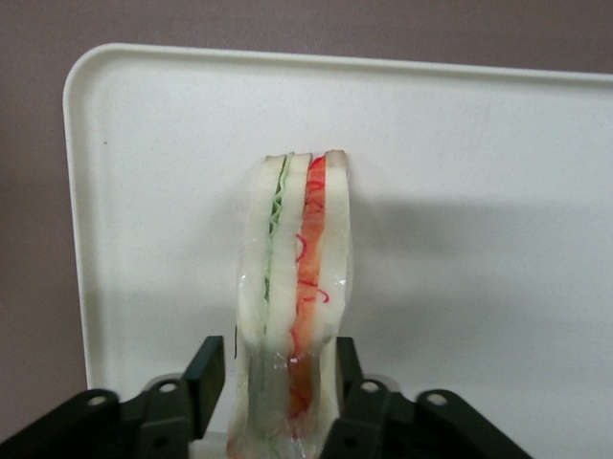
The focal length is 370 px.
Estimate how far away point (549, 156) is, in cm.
20.4
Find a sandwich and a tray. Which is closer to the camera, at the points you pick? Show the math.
Sandwich: at (294, 286), depth ≈ 15.5 cm
Tray: at (479, 191), depth ≈ 21.1 cm
Compare the depths: 15.5 < 21.1
Closer: sandwich
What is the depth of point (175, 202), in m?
0.223
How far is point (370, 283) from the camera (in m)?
0.228
